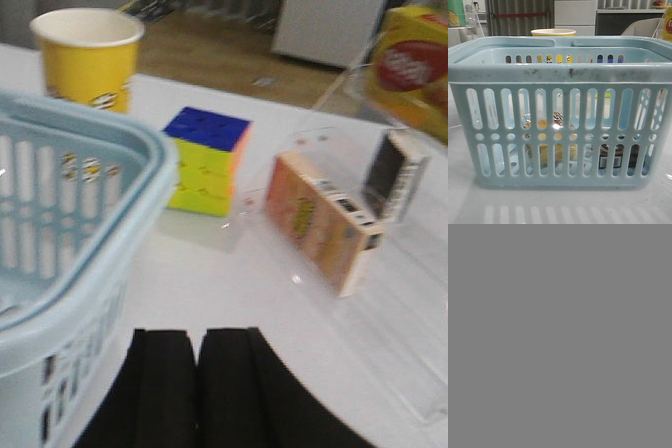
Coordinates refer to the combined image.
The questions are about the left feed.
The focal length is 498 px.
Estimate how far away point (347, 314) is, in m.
0.487
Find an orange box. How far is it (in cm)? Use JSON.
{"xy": [317, 228], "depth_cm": 50.9}
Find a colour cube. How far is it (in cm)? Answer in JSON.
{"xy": [206, 156], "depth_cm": 54.7}
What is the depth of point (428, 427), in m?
0.399
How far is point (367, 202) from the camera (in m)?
0.494
